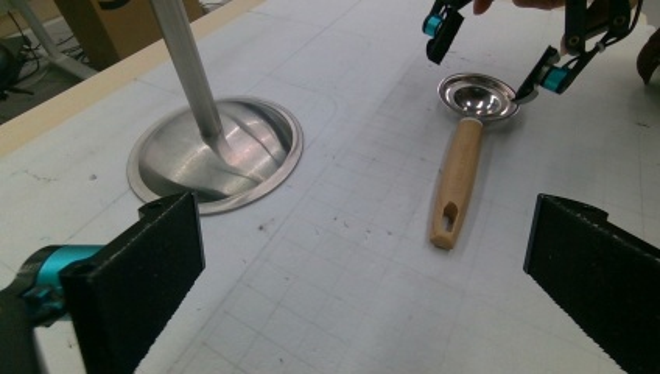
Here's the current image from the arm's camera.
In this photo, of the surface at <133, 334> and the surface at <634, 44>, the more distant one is the surface at <634, 44>.
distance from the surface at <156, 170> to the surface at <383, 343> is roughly nine inches
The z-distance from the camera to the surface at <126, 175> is eleven inches.
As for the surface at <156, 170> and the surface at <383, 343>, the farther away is the surface at <156, 170>.
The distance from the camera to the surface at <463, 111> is twelve inches.
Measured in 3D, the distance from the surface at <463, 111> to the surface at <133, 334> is twelve inches.
